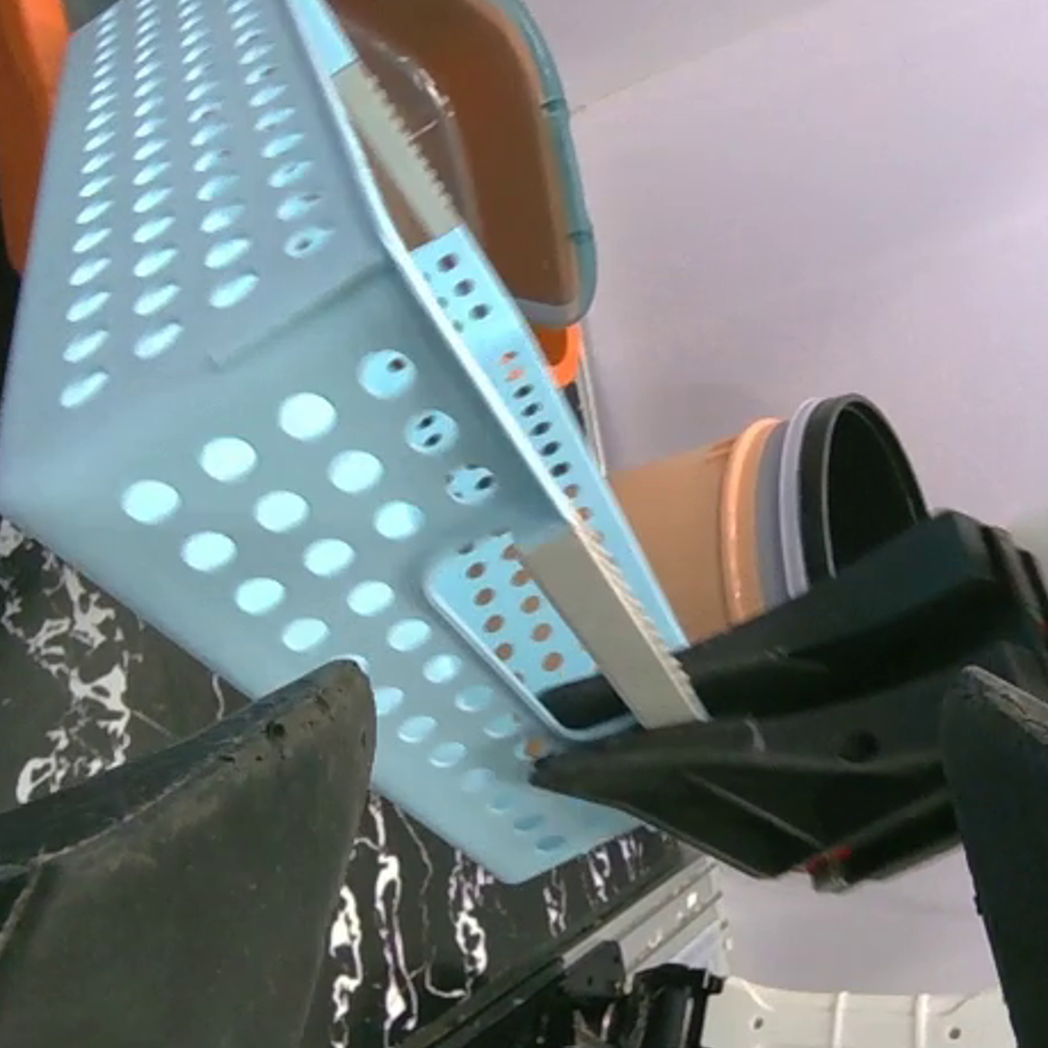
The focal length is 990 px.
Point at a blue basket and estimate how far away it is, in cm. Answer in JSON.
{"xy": [293, 462], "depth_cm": 17.2}
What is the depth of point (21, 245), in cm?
44.3
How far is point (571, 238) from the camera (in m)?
0.711
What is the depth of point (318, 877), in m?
0.124
